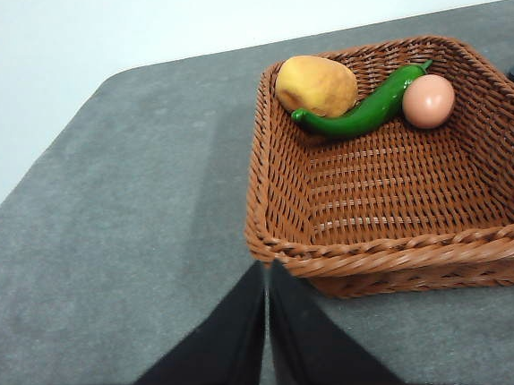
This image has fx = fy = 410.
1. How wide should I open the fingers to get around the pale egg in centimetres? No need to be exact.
Roughly 4 centimeters.
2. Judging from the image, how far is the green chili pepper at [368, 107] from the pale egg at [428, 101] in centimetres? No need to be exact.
Roughly 5 centimeters.
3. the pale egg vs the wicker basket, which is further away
The pale egg.
